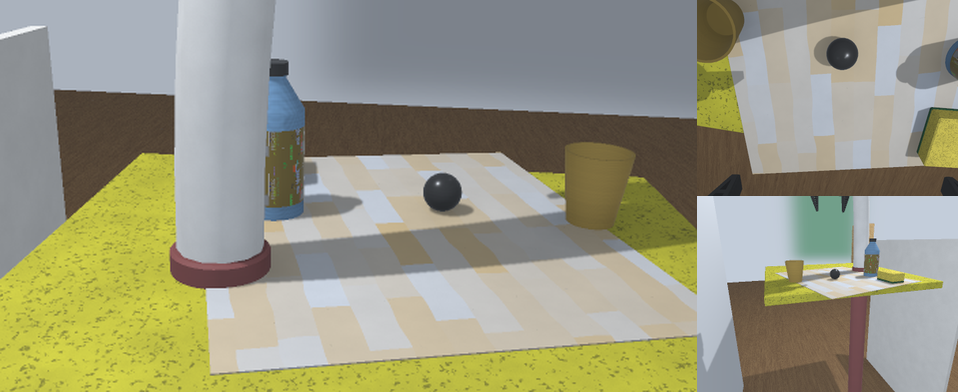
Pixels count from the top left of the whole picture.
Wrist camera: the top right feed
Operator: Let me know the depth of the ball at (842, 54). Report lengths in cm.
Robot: Around 33 centimeters.
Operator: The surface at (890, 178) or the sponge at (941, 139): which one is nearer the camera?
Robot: The sponge at (941, 139).
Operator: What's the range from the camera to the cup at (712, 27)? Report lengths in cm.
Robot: Around 35 centimeters.
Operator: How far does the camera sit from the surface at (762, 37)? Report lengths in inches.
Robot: Around 14 inches.
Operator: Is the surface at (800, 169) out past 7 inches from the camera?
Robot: Yes.
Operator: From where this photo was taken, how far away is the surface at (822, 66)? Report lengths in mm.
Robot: Around 379 millimeters.
